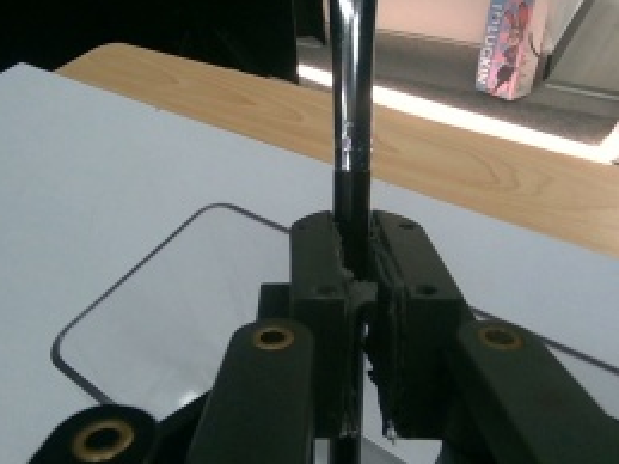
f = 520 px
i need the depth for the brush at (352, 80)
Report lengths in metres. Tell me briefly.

The depth is 0.092 metres.

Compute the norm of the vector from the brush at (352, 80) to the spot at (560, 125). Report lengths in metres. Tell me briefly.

About 1.490 metres.

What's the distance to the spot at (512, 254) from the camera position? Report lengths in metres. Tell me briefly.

0.256 metres or so.

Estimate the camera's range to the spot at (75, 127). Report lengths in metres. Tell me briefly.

Close to 0.390 metres.

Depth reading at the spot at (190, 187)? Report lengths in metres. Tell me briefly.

Looks like 0.324 metres.

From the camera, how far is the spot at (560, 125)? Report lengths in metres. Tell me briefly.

Close to 1.400 metres.

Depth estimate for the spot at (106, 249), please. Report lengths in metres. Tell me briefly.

The depth is 0.292 metres.

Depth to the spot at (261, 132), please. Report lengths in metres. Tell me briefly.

Depth: 0.393 metres.

